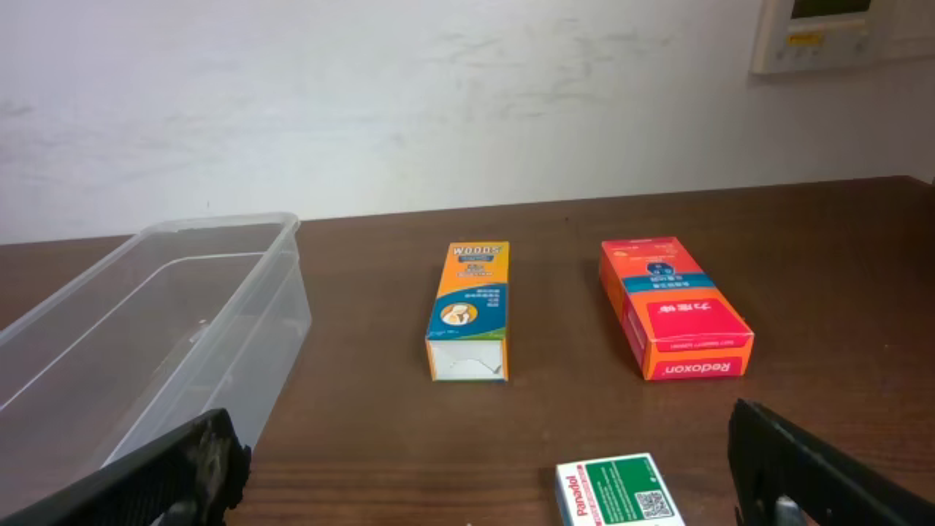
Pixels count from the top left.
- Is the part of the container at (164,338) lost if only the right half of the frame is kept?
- yes
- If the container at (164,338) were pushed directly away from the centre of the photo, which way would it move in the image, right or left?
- left
